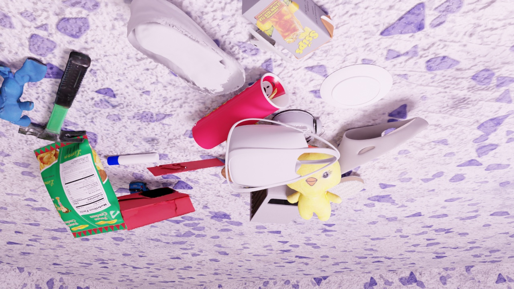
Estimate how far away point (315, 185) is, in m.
0.812
